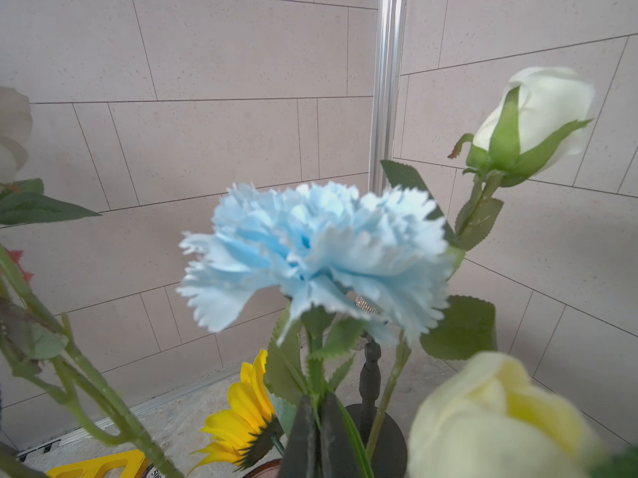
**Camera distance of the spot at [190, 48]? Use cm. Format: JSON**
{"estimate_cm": 38}

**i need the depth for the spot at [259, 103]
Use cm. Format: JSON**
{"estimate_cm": 44}

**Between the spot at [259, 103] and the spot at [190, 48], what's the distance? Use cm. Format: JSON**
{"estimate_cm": 11}

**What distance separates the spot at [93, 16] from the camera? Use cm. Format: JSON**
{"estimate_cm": 33}

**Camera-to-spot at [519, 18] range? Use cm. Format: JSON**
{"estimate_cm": 33}

